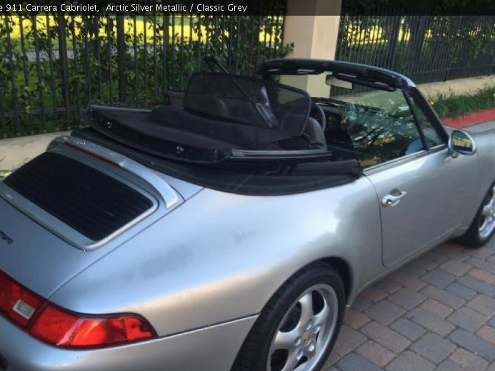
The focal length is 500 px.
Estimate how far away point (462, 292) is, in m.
3.639
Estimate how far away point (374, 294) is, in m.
3.539
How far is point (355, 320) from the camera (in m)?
3.248
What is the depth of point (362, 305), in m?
3.416
